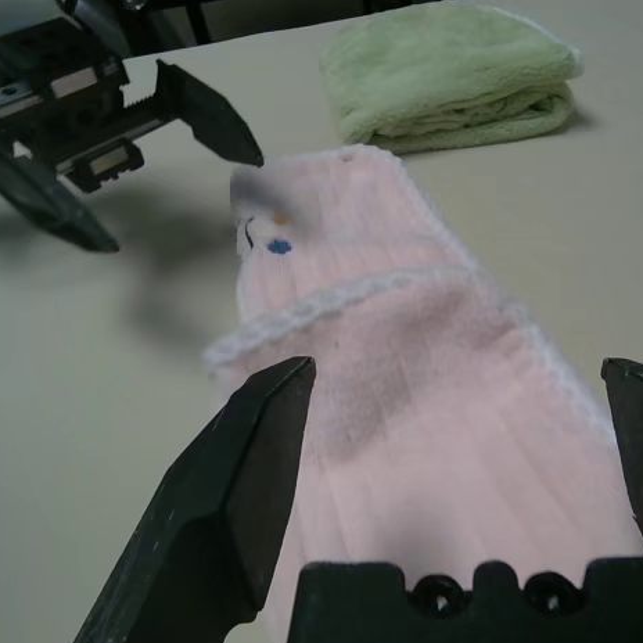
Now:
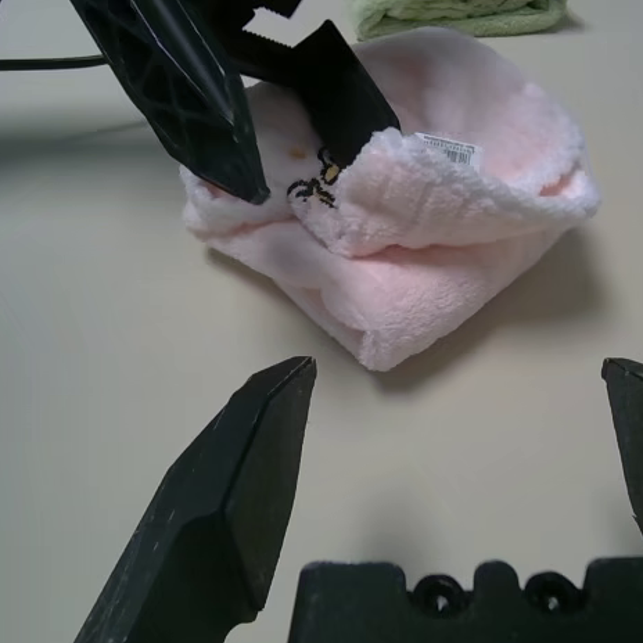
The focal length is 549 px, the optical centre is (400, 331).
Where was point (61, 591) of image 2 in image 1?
out of view
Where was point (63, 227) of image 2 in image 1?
[15, 450]
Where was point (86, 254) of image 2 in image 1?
[37, 489]
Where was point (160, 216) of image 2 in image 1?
[122, 428]
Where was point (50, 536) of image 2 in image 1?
out of view
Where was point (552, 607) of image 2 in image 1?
on the gripper
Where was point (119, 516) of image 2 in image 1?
out of view
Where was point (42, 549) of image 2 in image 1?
out of view
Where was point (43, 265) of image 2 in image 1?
out of view
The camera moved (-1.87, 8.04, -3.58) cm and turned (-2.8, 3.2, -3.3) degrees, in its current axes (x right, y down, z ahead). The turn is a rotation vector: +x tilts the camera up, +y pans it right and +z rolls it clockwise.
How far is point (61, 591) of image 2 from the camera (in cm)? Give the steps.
Match in image 1: out of view, so can't triangulate
Estimated depth ≈ 15.7 cm
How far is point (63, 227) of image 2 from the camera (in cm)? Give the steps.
Match in image 1: (15, 450)
Lens distortion: small
With the camera's turn undone = (15, 450) rotated by (2.8, -3.2, 3.3) degrees = (-35, 403)
Shift in y = 403 - 227 = 176 px
Pixels from centre = 403 - 331 = 72 px
Depth = (focal length · move down - pixels from centre · move ahead) / shift = (549 · 8.04 - 72 · (-3.58)) / 176 = (4413.96 - (-257.76)) / 176 = 4671.72 / 176 = 26.5 cm
